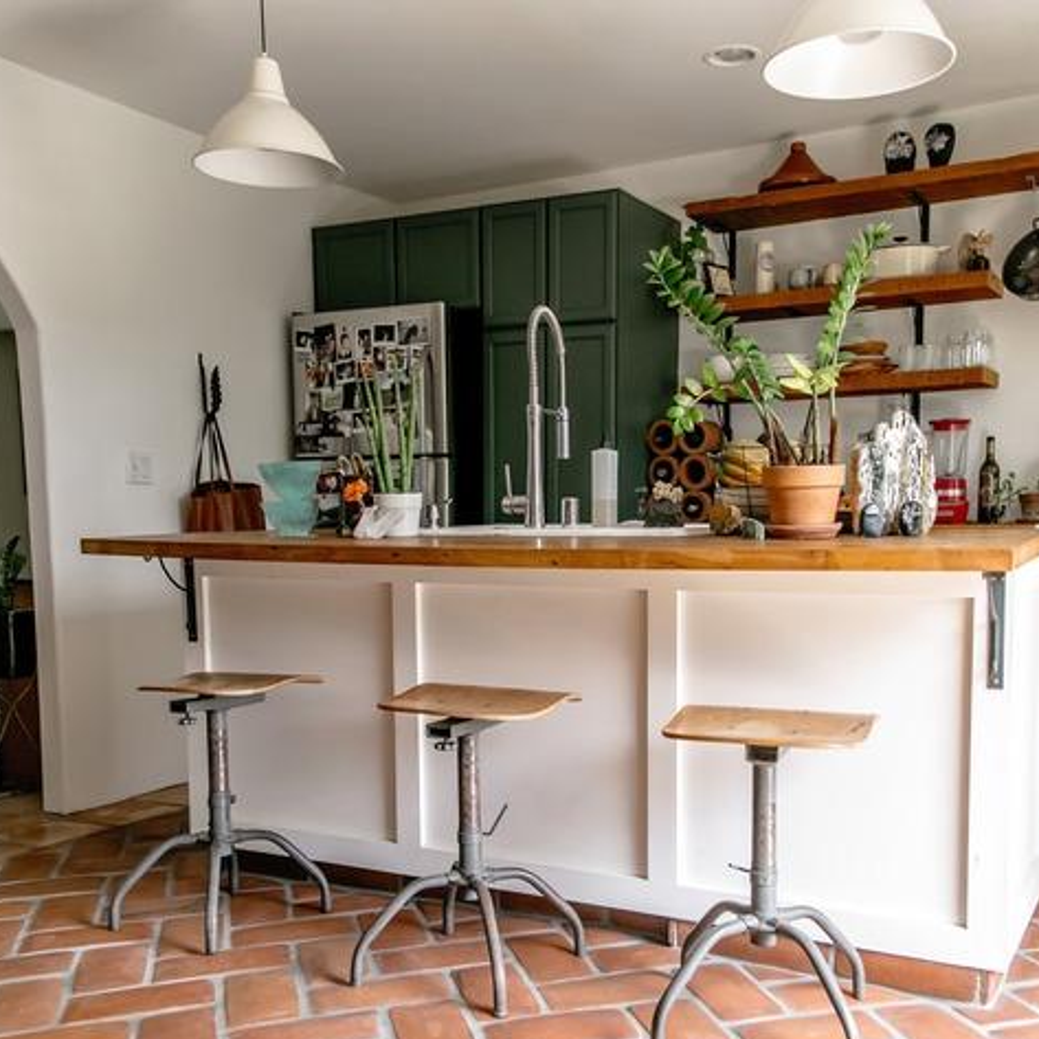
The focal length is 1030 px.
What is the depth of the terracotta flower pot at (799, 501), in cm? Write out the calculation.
Endpoints: (763, 483), (844, 483)
Real size ≈ 17.7 cm
Apparent size = 844 - 763 = 81 px
Distance from the camera = focal length * real size / apparent size = 1030 * 17.7 / 81 = 225.1 cm
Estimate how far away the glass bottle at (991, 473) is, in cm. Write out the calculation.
Endpoints: (991, 434), (991, 524)
Real size ≈ 34.4 cm
Apparent size = 524 - 434 = 90 px
Distance from the camera = focal length * real size / apparent size = 1030 * 34.4 / 90 = 393.7 cm
